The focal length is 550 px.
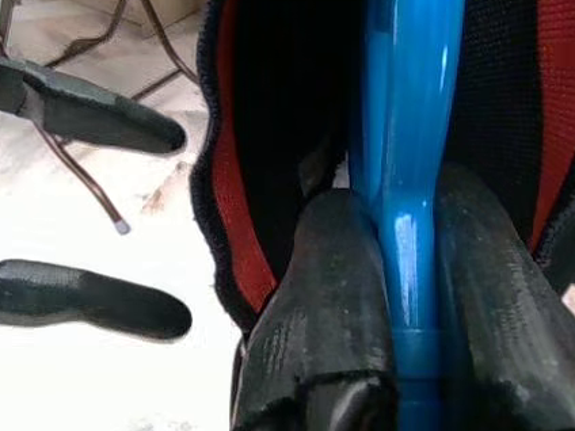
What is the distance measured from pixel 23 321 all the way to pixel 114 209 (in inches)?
40.56

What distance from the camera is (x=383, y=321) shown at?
0.196ft

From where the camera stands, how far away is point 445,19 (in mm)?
66

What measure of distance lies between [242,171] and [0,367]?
3.221ft

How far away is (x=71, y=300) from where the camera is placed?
0.183m

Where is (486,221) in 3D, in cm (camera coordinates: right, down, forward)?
(2.7, 0.1, 7.3)

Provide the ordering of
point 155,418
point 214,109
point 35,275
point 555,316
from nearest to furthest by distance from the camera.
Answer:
1. point 555,316
2. point 214,109
3. point 35,275
4. point 155,418

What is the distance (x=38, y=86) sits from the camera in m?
0.209

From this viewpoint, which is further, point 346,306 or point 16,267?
point 16,267

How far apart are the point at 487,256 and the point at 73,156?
133.4 centimetres

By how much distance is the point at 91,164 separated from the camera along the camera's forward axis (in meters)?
1.271

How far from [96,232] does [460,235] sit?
3.721 feet

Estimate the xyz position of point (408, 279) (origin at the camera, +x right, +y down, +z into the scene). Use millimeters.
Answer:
(15, 8, 69)

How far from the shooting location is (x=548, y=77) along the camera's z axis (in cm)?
8.7

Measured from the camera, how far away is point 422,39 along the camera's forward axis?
6.7 cm

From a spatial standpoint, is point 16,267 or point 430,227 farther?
point 16,267

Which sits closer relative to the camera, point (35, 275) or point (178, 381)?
point (35, 275)

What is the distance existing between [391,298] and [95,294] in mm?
140

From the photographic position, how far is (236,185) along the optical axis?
10.3 centimetres

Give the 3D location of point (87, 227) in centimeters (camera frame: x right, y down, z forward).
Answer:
(-40.6, 2.4, 113.6)

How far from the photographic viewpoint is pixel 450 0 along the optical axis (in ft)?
0.217

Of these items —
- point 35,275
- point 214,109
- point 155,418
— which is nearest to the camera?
point 214,109
